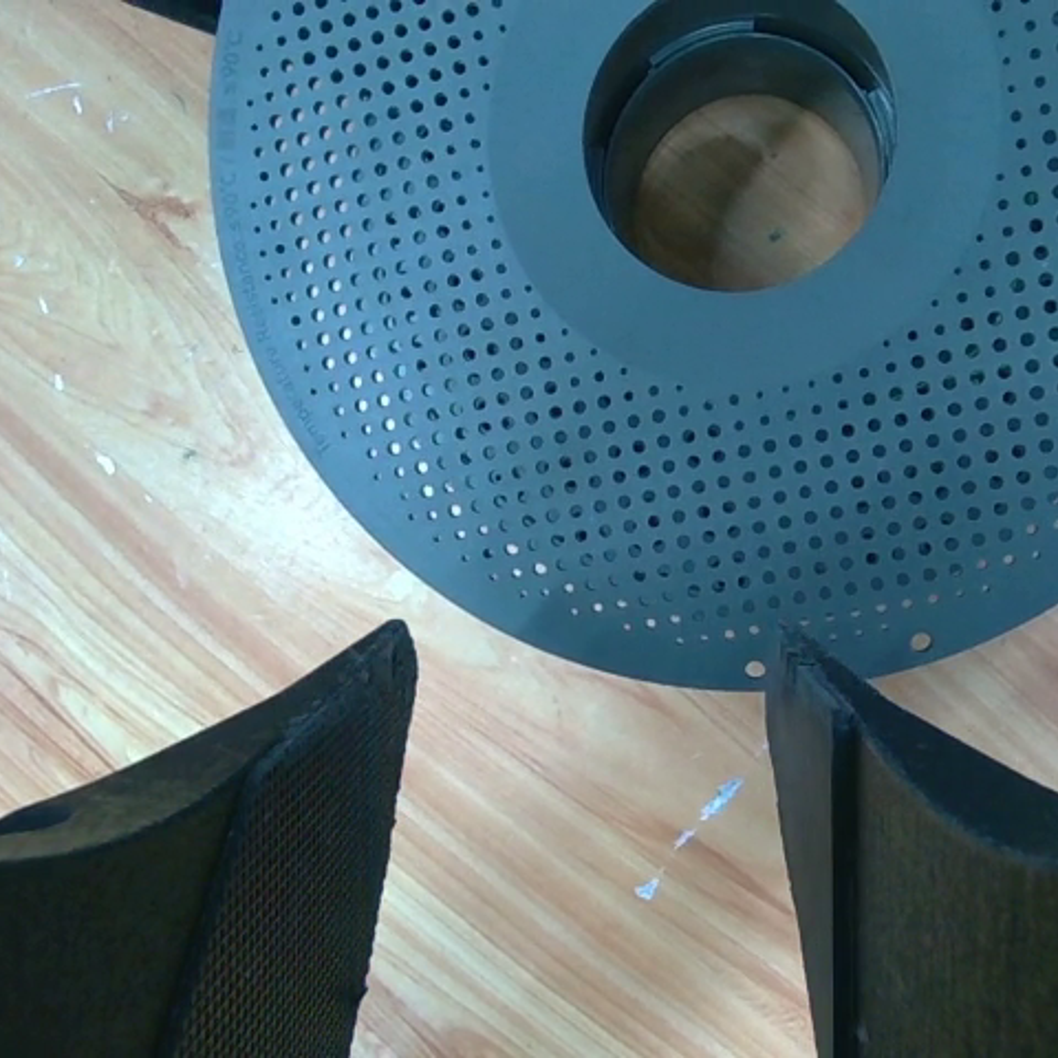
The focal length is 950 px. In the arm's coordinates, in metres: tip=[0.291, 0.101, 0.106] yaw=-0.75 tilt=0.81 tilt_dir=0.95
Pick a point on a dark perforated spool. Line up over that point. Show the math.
Dark perforated spool: pixel (856, 452)
Going straight down, the gripper lands at: (618, 618)
Gap right in the image ~ 0.043 m
Gap up in the image ~ 0.030 m
Image right, in the arm's axes = (cos(yaw), sin(yaw)) = (cos(-0.75), sin(-0.75)) = (0.732, -0.682)
Image up, in the arm's axes = (-sin(yaw), cos(yaw)) = (0.682, 0.732)
Move = gap right * image right + gap up * image up = 0.043 * (0.732, -0.682) + 0.030 * (0.682, 0.732) = (0.052, -0.007) m
Target = tip + move = (0.291, 0.101) + (0.052, -0.007) = (0.343, 0.094) m
Distance to move = sqrt(0.052**2 + (-0.007)**2) = 0.052 m
Lined up already (within 0.02 m)? 0.052 >= 0.02, so no
